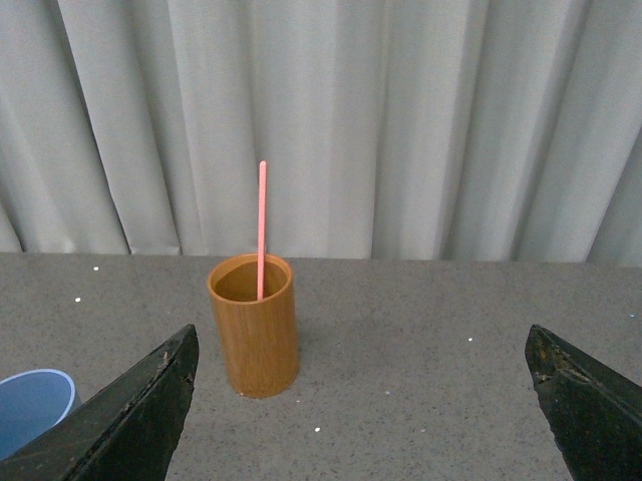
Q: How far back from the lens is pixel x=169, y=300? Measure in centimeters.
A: 55.9
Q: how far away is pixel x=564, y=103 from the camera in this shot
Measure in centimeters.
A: 57.3
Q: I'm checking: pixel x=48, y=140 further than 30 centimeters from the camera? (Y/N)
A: Y
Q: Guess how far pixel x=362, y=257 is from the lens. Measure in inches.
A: 26.0
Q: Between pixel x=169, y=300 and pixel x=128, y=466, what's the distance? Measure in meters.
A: 0.521
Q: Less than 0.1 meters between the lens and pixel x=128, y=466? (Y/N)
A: Y
